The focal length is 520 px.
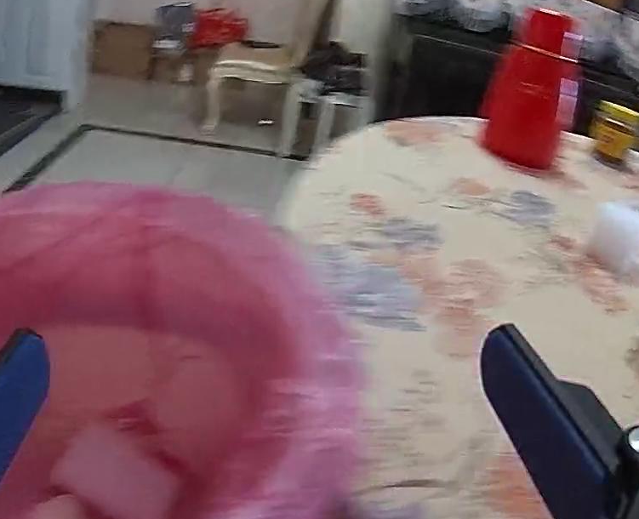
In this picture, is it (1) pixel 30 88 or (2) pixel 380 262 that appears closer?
(2) pixel 380 262

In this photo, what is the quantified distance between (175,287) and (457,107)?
2354mm

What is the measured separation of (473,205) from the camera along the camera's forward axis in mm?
564

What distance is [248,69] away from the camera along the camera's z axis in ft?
8.80

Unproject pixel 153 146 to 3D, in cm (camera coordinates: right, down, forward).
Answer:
(-86.2, -57.9, 259.7)

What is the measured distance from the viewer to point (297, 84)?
8.474 ft

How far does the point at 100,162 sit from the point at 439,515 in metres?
2.42

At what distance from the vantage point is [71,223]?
11.57 inches

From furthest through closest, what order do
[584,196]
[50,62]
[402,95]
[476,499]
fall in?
[50,62] → [402,95] → [584,196] → [476,499]

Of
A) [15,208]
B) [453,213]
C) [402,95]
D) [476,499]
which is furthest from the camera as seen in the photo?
[402,95]

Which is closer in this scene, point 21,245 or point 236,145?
point 21,245

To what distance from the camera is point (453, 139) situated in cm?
79.4

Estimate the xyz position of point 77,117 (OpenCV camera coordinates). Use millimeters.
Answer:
(-1409, -806, 2759)

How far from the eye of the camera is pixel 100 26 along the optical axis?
3.50 meters

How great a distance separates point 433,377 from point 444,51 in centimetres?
228.5

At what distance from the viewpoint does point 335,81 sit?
8.051 ft

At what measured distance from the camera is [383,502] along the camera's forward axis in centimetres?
22.2

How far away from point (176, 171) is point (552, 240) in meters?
2.12

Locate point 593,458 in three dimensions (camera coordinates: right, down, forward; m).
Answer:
(0.046, 0.034, 0.075)

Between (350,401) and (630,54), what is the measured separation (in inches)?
120.60

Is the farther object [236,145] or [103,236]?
[236,145]

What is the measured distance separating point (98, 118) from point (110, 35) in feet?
3.94

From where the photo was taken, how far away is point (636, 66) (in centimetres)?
246.8
